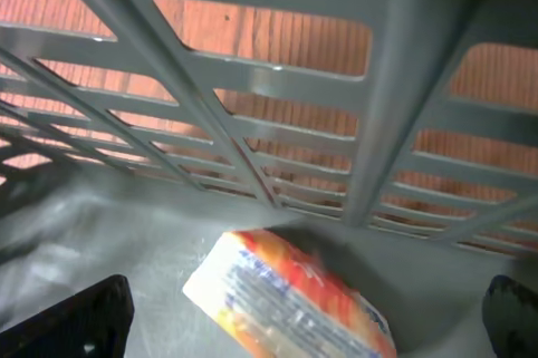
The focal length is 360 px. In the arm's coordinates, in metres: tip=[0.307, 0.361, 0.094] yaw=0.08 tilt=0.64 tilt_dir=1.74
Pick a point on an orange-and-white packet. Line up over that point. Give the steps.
Orange-and-white packet: at (285, 297)
Going straight down, the gripper lands at: (313, 271)
Offset right in the picture ≈ -0.009 m
Offset up in the picture ≈ -0.007 m
Picture right, in the arm's axes = (cos(yaw), sin(yaw)) = (cos(0.08), sin(0.08)) = (0.997, 0.080)
Picture up, in the arm's axes = (-sin(yaw), cos(yaw)) = (-0.080, 0.997)
Move = offset right × picture right + offset up × picture up = -0.009 × (0.997, 0.080) + (-0.007) × (-0.080, 0.997) = (-0.008, -0.008) m
Target = tip + move = (0.307, 0.361) + (-0.008, -0.008) = (0.299, 0.353) m
Distance to move = √((-0.008)² + (-0.008)²) = 0.011 m
Already lined up (within 0.02 m)? 0.011 < 0.02, so yes
